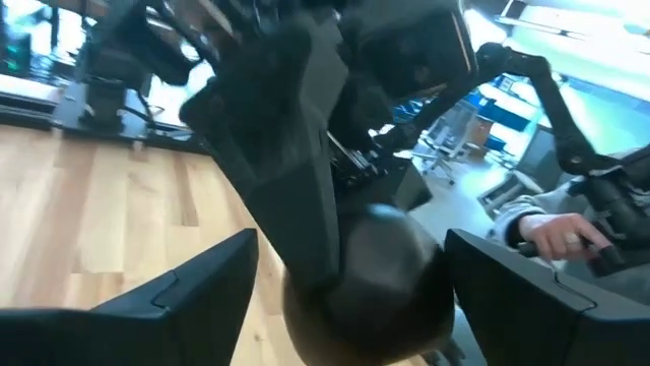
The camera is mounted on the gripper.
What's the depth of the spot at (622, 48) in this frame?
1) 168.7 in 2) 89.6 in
1)
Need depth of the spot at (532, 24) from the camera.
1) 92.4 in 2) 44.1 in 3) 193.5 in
3)
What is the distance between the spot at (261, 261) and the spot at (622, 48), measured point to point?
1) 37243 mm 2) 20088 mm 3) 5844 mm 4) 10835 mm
3)
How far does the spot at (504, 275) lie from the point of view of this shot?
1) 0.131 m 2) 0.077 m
2)
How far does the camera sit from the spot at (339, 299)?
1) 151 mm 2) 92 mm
2)
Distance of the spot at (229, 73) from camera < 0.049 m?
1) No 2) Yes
1)
